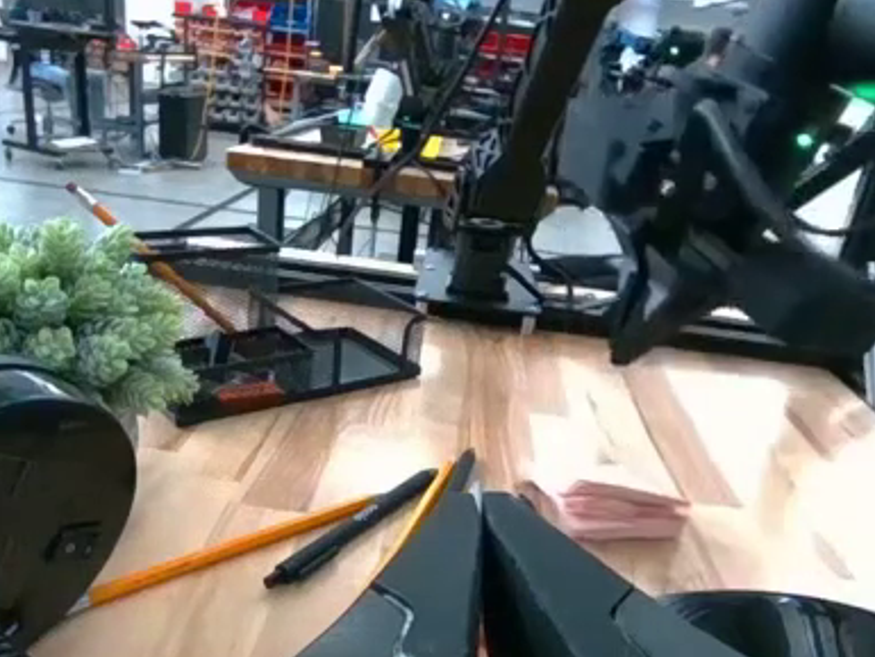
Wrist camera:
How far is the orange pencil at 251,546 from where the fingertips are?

274 mm

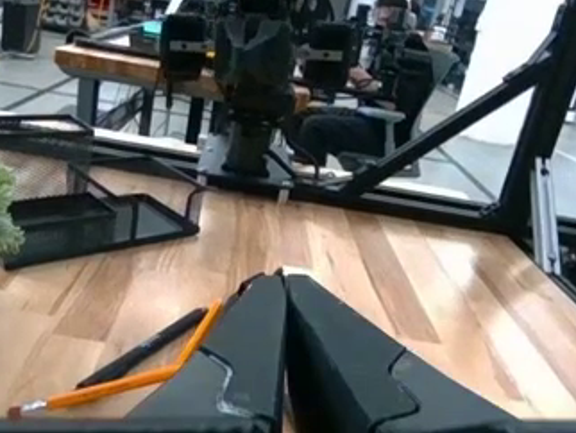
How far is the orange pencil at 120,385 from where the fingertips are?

264 mm

